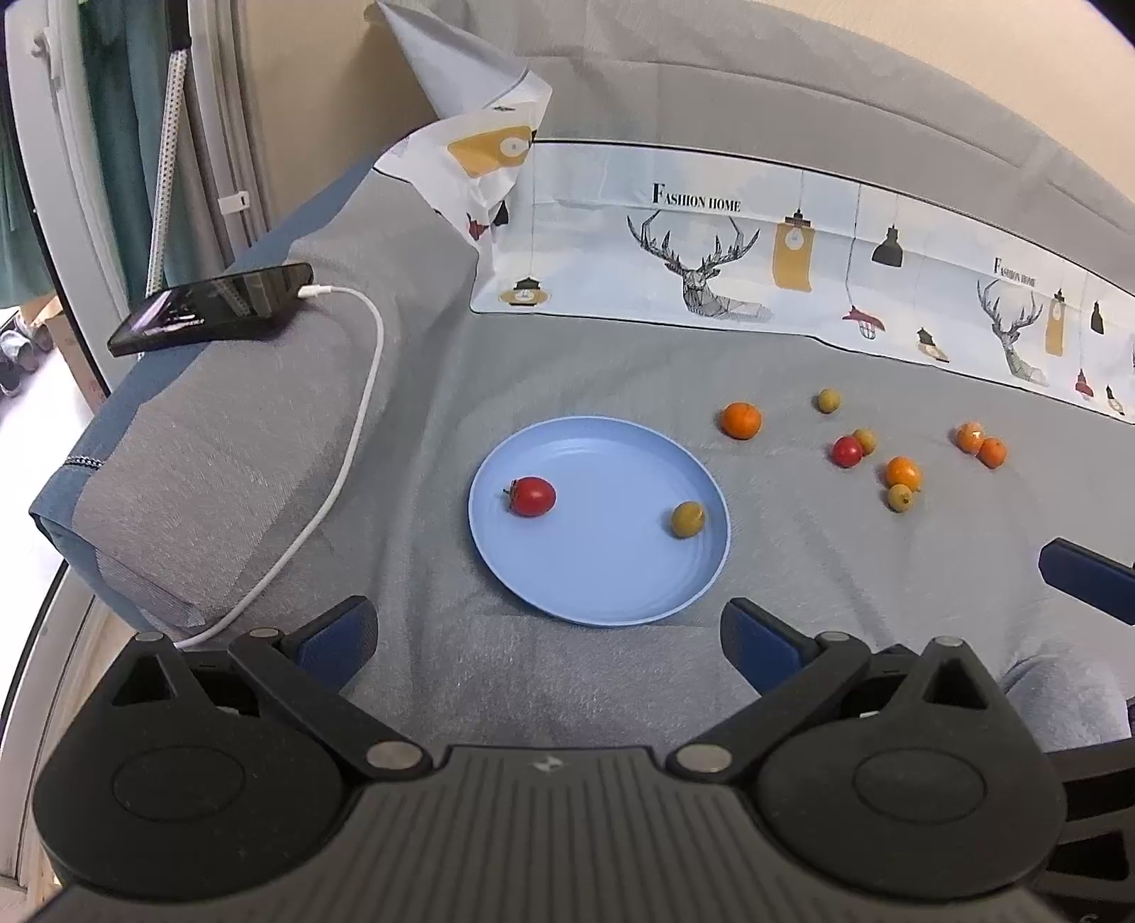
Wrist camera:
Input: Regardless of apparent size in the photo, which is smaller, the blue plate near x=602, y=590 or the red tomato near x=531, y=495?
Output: The red tomato.
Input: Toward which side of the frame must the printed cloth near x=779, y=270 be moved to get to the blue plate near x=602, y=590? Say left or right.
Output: Left.
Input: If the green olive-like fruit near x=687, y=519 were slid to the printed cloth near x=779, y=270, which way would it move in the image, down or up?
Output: Up.
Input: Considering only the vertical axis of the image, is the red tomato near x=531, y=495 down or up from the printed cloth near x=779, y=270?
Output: Down.
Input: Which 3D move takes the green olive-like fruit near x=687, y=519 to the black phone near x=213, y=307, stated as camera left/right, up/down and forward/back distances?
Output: 32.9 centimetres left, 14.6 centimetres up, 10.1 centimetres back.
